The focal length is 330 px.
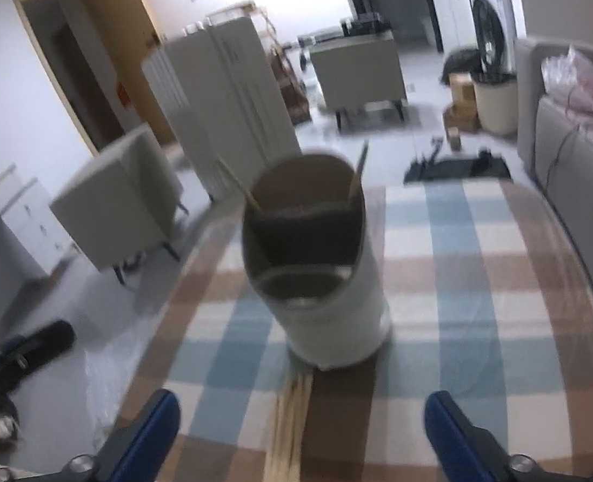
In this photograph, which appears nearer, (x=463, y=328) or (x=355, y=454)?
(x=355, y=454)

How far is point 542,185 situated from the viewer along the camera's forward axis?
0.86 m

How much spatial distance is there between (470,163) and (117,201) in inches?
46.66

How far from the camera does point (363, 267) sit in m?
0.25

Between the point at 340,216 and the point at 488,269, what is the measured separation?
212 mm

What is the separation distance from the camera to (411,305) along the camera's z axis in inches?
13.67

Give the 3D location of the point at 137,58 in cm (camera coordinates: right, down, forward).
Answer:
(-137.6, -168.3, 239.3)

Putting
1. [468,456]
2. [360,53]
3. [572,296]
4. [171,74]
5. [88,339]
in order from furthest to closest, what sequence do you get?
[360,53] > [88,339] > [171,74] > [572,296] > [468,456]

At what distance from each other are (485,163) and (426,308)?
0.86 m

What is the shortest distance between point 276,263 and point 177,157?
242.5cm

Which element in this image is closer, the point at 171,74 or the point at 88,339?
the point at 171,74

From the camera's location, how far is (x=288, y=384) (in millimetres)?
316

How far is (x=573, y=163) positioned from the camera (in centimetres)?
60.4

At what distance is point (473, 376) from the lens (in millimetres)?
260

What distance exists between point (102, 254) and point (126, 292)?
0.609 ft

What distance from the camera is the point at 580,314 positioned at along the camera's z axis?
0.26 m

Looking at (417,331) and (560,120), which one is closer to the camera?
(417,331)

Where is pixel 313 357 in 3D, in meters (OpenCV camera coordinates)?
(0.016, 0.110, 0.304)

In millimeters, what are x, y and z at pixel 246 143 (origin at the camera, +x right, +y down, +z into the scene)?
(-160, -316, 1034)

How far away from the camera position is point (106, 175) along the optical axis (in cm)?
97.0

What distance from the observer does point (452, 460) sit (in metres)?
0.07

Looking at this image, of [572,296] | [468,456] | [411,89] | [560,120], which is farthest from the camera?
[411,89]

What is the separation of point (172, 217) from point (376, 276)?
113.5cm
